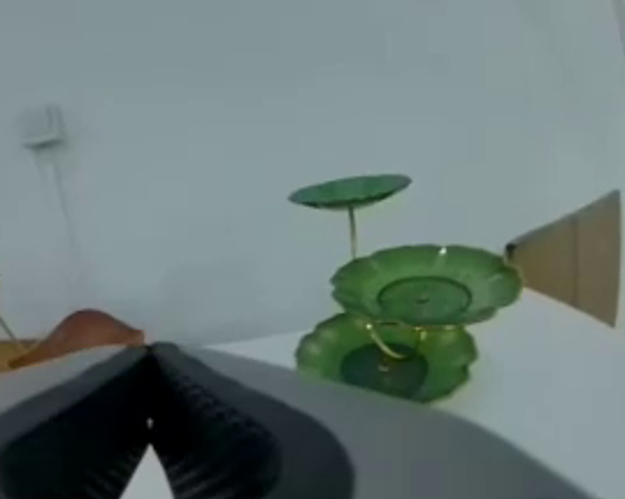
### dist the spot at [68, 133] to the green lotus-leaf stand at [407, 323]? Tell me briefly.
About 0.678 m.

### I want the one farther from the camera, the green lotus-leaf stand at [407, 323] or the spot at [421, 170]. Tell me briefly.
The spot at [421, 170] is the farther one.

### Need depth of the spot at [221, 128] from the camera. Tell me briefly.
Estimated at 0.674 m.

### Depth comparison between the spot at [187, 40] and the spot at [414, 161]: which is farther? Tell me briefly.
The spot at [414, 161], it's more distant.

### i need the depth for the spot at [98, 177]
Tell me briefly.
Roughly 0.611 m from the viewpoint.

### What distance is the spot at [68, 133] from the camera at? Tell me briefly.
0.563 m, roughly.

